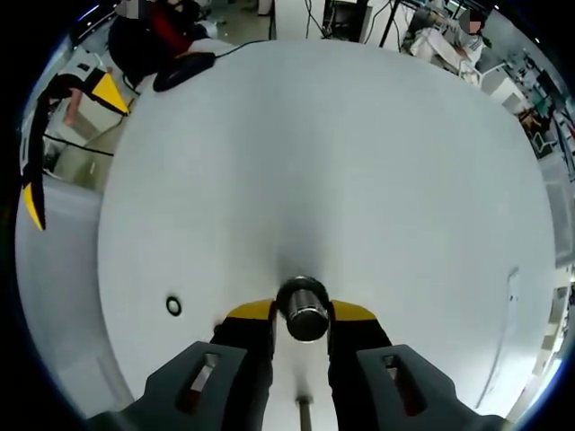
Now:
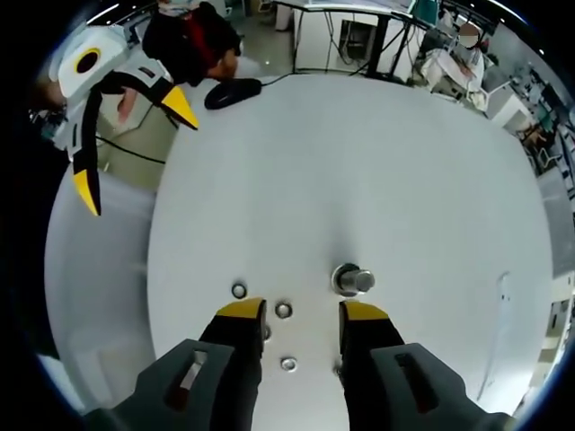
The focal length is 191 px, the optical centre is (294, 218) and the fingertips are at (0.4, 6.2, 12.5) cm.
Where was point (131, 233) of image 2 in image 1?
[83, 239]
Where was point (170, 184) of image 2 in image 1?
[117, 181]
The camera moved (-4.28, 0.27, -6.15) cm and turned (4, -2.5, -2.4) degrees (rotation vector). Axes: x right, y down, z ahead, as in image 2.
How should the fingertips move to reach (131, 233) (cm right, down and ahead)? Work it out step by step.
Same point in image 1: (83, 239)
Lens distortion: too large to triangulate
Estimated depth ≈ 20.7 cm
Right of the camera ≈ -24.4 cm
Down from the camera ≈ 2.3 cm
From the fingertips = (right, down, depth) - fingertips = (-24.4, 2.3, 20.7) - (0.4, 6.2, 12.5) = (-24.8, -3.9, 8.2) cm
Between the fingers? no
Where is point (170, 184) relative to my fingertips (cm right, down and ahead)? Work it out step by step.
Same point in image 1: (117, 181)
Lens distortion: too large to triangulate
Estimated depth ≈ 24.1 cm
Right of the camera ≈ -18.9 cm
Down from the camera ≈ -5.2 cm
From the fingertips = (right, down, depth) - fingertips = (-18.9, -5.2, 24.1) - (0.4, 6.2, 12.5) = (-19.3, -11.4, 11.6) cm
Between the fingers? no
